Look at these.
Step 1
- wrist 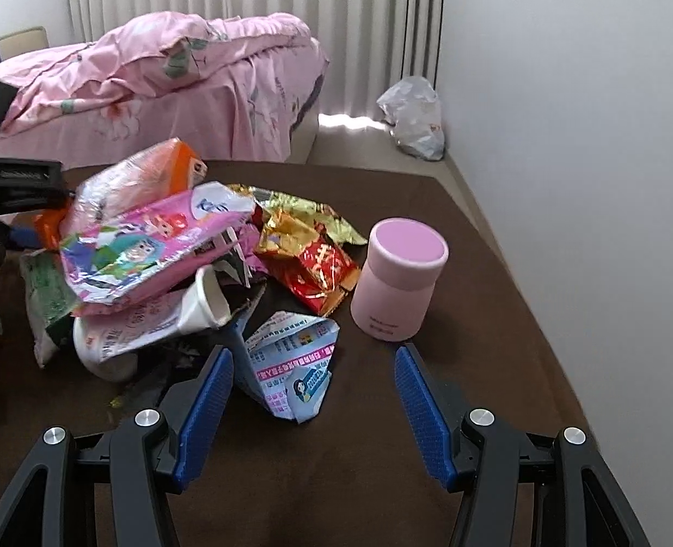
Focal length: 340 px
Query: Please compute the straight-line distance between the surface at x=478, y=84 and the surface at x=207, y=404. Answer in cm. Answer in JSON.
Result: {"value_cm": 153.7}
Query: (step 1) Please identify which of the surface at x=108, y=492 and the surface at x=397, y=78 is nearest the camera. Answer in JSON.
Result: {"value": "surface at x=108, y=492"}
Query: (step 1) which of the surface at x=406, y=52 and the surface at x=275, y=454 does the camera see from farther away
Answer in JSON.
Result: {"value": "surface at x=406, y=52"}
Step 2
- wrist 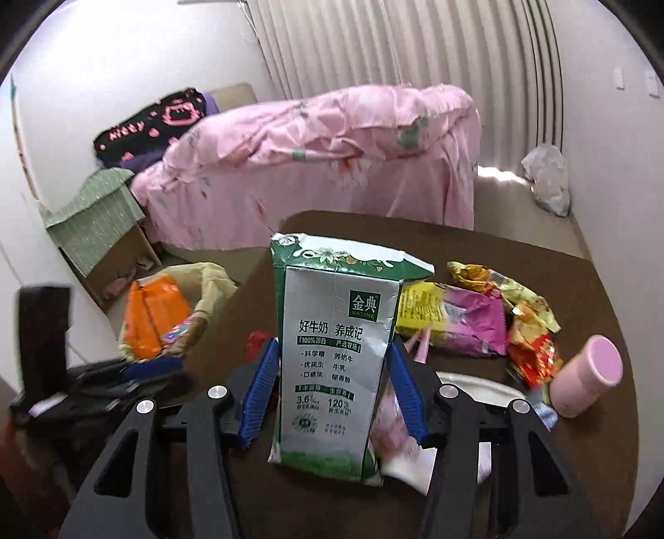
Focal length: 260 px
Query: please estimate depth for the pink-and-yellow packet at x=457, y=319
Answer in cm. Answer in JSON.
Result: {"value_cm": 22.3}
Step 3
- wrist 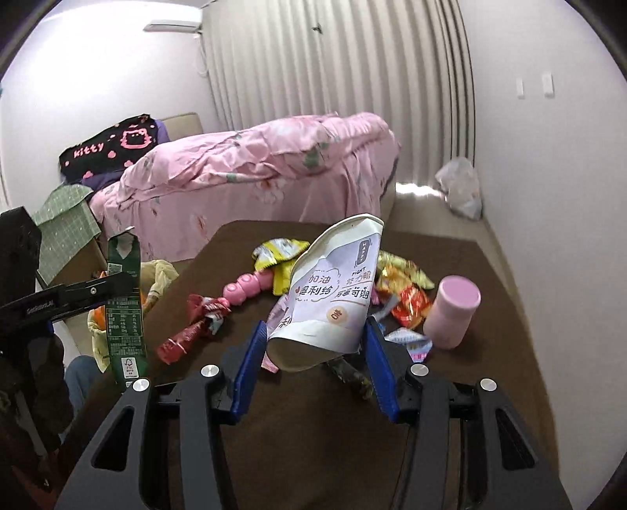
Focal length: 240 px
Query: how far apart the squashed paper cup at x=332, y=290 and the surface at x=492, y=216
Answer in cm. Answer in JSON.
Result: {"value_cm": 165.2}
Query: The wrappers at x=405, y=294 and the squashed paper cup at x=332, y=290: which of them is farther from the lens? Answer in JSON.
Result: {"value": "wrappers"}
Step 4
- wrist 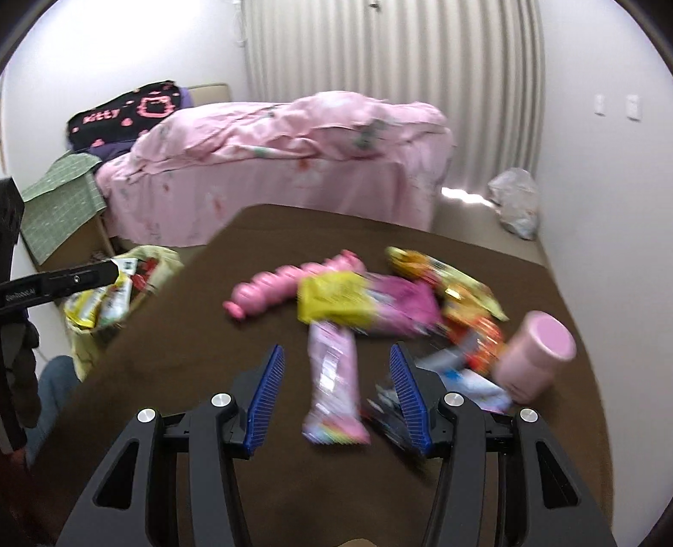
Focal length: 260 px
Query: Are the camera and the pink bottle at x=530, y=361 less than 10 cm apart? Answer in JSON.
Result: {"value": false}
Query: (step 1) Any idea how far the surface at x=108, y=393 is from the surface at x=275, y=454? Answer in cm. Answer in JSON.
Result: {"value_cm": 10.4}
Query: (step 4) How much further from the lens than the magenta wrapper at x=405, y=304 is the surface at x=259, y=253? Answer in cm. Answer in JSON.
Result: {"value_cm": 7.9}
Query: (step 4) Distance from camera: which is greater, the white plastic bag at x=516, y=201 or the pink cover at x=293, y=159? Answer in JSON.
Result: {"value": "white plastic bag"}
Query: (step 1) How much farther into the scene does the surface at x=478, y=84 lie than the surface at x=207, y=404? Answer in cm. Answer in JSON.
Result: {"value_cm": 110.3}
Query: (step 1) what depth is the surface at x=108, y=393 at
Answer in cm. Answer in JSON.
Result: {"value_cm": 15.5}
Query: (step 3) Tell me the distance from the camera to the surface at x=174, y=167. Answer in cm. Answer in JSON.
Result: {"value_cm": 61.0}
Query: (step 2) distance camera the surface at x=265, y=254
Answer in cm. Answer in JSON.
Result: {"value_cm": 35.9}
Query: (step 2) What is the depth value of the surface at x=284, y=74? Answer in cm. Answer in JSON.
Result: {"value_cm": 202.7}
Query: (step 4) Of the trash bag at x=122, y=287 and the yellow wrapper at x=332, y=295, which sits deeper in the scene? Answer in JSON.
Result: {"value": "trash bag"}
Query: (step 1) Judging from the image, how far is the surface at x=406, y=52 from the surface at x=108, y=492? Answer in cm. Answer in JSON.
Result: {"value_cm": 228.0}
